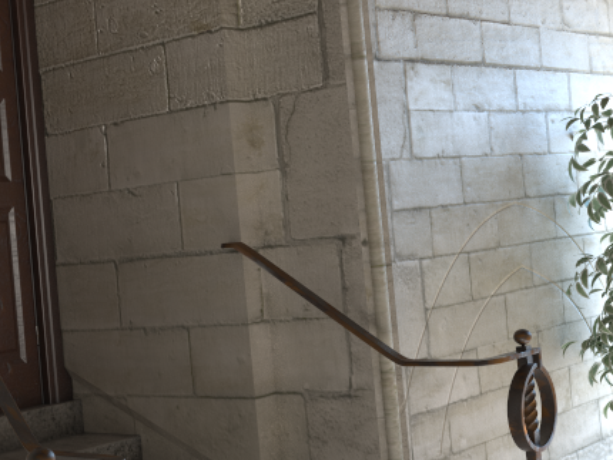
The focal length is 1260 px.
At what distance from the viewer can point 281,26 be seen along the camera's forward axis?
343cm

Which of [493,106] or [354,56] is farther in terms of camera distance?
[493,106]

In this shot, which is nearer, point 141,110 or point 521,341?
point 521,341

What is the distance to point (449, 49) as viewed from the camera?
11.9 ft

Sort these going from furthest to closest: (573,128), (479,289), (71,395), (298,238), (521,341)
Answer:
(573,128) → (71,395) → (479,289) → (298,238) → (521,341)

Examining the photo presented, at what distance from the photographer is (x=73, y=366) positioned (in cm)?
390

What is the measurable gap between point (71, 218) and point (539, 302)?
57.7 inches

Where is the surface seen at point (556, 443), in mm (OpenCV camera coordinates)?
(768, 657, 3967)

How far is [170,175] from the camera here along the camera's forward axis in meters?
3.60

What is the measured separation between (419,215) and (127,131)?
91cm

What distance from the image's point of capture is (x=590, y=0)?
439 cm

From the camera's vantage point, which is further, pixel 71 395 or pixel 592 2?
pixel 592 2

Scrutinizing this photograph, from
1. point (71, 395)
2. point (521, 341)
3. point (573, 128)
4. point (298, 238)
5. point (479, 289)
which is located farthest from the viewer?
point (573, 128)

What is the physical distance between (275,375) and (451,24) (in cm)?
112

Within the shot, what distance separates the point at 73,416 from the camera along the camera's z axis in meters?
3.90

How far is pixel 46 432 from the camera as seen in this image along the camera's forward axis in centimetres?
381

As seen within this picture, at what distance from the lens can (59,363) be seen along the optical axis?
12.8 feet

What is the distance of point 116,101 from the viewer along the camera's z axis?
146 inches

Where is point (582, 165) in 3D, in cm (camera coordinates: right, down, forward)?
(87, -20, 406)

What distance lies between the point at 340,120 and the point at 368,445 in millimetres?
856

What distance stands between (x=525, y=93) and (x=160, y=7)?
1183 mm

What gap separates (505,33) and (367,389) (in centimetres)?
125

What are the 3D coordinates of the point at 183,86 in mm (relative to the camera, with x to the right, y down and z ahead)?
(-349, -408, 3550)
